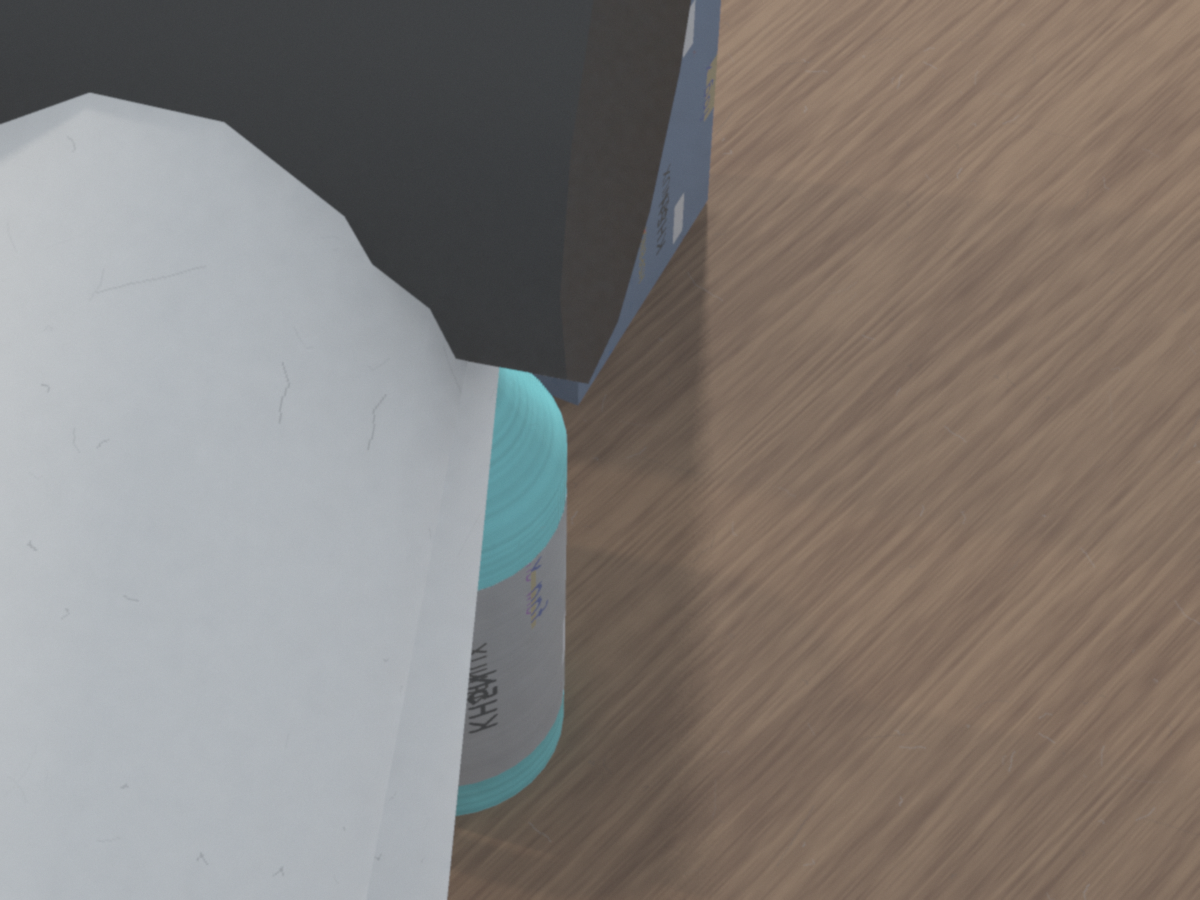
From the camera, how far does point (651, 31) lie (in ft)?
1.441

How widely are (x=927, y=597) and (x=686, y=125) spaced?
0.156 m

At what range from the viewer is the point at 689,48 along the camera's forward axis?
0.866 metres

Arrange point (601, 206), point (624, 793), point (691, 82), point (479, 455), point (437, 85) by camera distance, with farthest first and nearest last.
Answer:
point (691, 82) → point (624, 793) → point (479, 455) → point (601, 206) → point (437, 85)

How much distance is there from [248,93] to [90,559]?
6.3cm

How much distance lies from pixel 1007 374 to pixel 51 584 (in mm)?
557

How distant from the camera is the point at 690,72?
87.6 centimetres

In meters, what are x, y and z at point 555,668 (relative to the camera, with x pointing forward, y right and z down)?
(0.791, -0.012, 0.057)

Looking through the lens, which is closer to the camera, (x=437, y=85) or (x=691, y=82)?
(x=437, y=85)

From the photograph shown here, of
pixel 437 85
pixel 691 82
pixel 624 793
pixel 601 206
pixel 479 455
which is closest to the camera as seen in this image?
pixel 437 85

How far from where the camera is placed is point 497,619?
74.4 cm

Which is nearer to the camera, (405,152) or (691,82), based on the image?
(405,152)

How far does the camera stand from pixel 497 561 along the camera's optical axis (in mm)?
725

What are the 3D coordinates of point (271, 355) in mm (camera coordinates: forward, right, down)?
(392, -42, -12)

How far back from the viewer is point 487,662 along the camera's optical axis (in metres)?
0.757

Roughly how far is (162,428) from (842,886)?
17.55 inches

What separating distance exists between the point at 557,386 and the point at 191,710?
511 millimetres

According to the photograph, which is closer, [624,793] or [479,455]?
[479,455]

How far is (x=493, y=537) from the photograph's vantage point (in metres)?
0.718

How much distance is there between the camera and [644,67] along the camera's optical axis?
43.9 centimetres

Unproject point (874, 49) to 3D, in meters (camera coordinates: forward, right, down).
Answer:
(0.987, 0.089, -0.130)

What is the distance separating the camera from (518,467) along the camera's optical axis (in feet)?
2.356

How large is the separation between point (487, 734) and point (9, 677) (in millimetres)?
406
